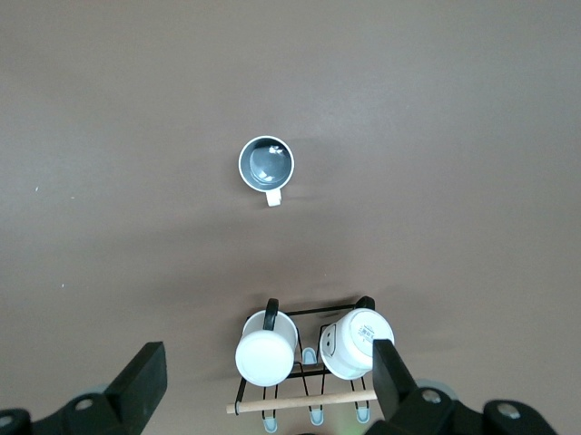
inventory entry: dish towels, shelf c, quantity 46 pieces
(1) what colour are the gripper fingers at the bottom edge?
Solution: the gripper fingers are black.
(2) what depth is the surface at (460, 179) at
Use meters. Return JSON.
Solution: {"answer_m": 0.607}
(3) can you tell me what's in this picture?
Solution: a robot gripper is above a plain greyish-brown surface with one mug sitting on its own and two more on a dark wire rack.
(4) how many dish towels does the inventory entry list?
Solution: 46 pieces
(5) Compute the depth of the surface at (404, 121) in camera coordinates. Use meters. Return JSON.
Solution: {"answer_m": 0.592}
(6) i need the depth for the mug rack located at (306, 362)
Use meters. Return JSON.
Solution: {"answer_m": 0.545}
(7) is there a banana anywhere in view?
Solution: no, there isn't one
